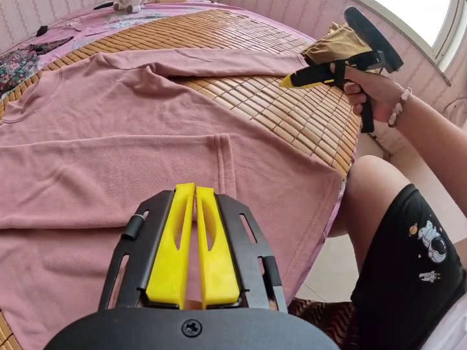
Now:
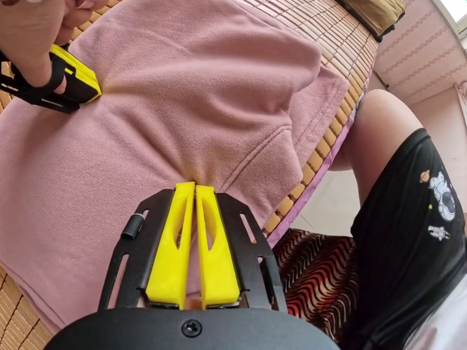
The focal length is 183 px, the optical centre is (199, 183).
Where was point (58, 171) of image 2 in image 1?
[75, 259]
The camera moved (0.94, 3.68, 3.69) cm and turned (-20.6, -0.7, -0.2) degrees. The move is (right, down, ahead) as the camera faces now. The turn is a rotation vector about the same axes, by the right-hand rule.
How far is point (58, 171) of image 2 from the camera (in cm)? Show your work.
Match in image 1: (75, 259)
Lens distortion: too large to triangulate
Estimated depth ≈ 18.0 cm
